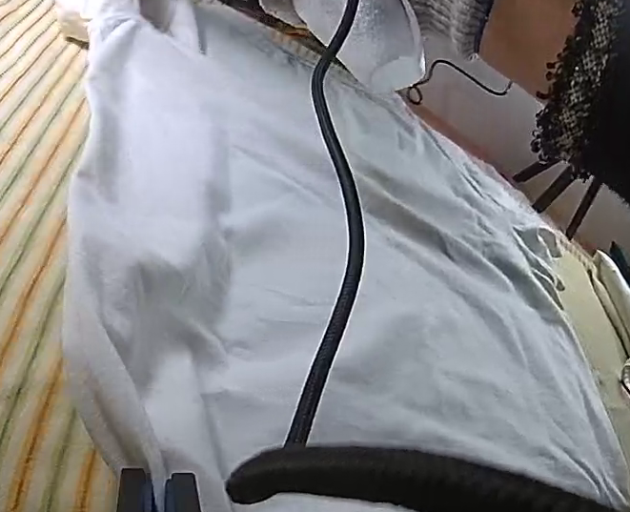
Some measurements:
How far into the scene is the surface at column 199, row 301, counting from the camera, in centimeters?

21.0 cm

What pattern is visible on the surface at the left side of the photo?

The surface at the left has coloured stripes on a pale background.

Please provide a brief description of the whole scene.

A large piece of white fabric with creases is spread across the middle of the view, and a long black cord-like object runs over it. A thick black curved object and two small dark tips appear along the bottom edge. Dark, thin legs and a dark textured item are visible at the upper right.

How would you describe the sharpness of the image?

Somewhat soft, with limited fine detail.

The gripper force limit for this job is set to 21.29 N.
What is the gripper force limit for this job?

21.29 N

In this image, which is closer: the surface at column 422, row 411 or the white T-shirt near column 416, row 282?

the surface at column 422, row 411

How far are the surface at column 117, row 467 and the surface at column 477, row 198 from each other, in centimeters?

42.1 cm

